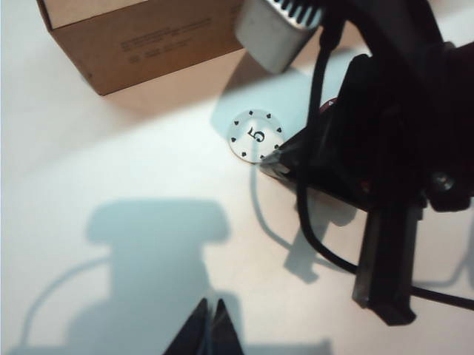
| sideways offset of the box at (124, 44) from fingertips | 63 millimeters to the left. |
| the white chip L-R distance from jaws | 17 millimeters to the right. |
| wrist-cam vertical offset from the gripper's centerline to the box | 52 millimeters up. |
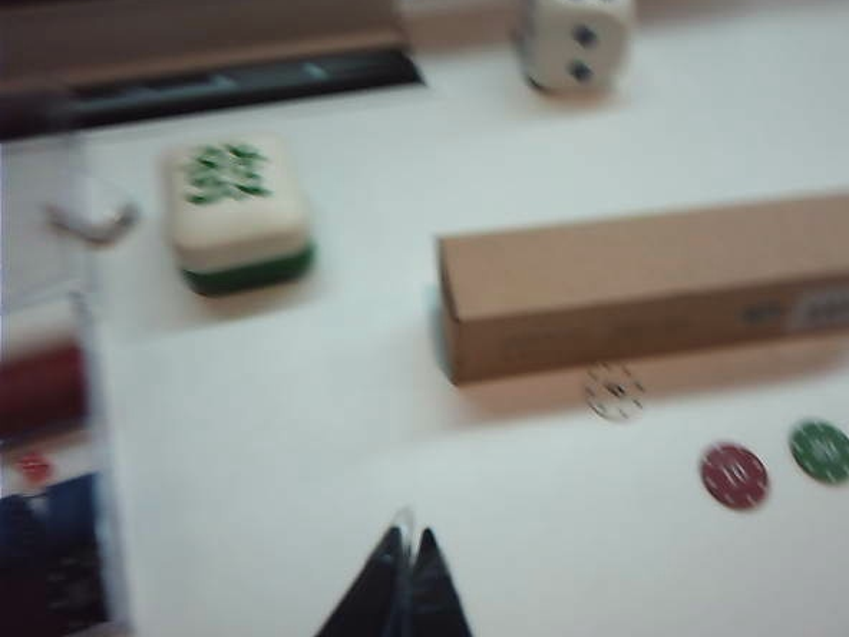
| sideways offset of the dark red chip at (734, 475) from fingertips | 161 millimeters to the right. |
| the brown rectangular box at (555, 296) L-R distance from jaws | 55 millimeters to the right. |
